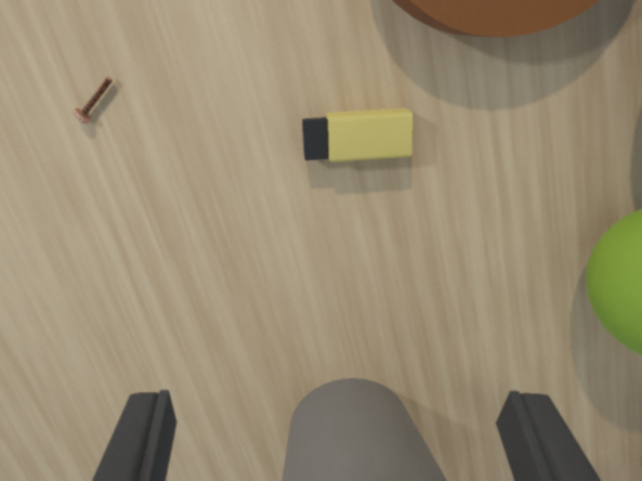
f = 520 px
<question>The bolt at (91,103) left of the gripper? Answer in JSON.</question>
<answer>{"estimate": true}</answer>
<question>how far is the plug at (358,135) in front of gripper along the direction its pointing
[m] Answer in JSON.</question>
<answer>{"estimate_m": 0.116}</answer>
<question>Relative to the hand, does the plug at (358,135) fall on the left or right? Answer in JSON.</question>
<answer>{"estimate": "right"}</answer>
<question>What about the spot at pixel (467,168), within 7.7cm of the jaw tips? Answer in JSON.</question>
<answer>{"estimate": false}</answer>
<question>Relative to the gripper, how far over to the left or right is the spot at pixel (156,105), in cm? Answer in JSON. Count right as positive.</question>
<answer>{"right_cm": -6.7}</answer>
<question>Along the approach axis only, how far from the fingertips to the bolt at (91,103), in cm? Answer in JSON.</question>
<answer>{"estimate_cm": 12.5}</answer>
